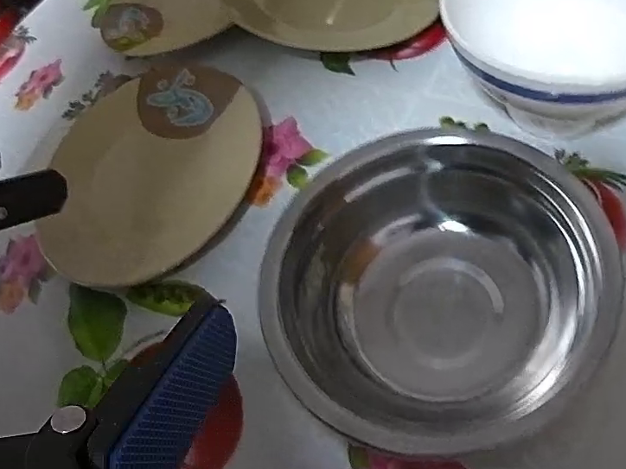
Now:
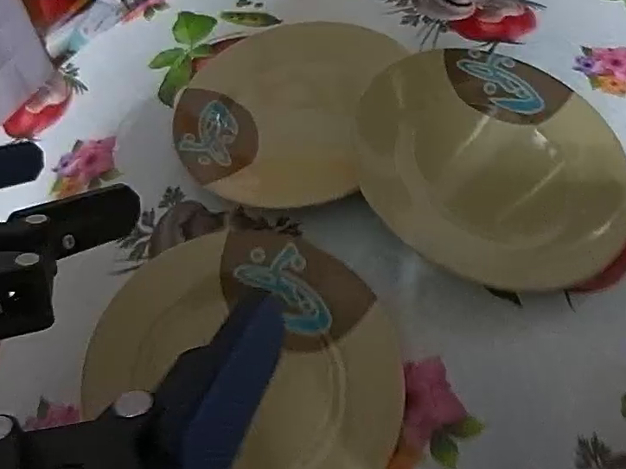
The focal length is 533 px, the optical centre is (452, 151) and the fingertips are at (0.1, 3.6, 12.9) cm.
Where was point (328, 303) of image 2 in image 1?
[210, 99]
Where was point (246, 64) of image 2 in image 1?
out of view
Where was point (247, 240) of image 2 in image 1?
[155, 75]
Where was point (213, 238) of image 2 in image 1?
[132, 84]
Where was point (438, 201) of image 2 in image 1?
[289, 17]
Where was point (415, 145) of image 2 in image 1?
out of view
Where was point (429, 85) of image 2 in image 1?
out of view
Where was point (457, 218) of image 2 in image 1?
[304, 24]
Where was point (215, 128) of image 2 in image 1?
[132, 22]
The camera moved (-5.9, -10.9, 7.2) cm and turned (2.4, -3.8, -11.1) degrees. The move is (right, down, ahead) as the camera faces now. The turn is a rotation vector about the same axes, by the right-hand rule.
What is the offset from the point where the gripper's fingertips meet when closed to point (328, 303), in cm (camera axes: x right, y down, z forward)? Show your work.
In image 1: (210, 99)
Lens distortion: too large to triangulate
Depth by eye ≈ 22.0 cm
Right of the camera ≈ -5.4 cm
Down from the camera ≈ 6.6 cm
Offset = (right, down, depth) − fingertips = (-5.4, 6.6, 22.0) − (0.1, 3.6, 12.9) = (-5.5, 3.0, 9.1) cm
Between the fingers? no
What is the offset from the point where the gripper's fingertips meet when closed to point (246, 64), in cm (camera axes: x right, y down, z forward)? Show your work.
In image 1: out of view, so can't triangulate
Depth by eye ≈ 31.6 cm
Right of the camera ≈ -13.0 cm
Down from the camera ≈ -5.5 cm
Offset = (right, down, depth) − fingertips = (-13.0, -5.5, 31.6) − (0.1, 3.6, 12.9) = (-13.1, -9.1, 18.7) cm
Between the fingers? no
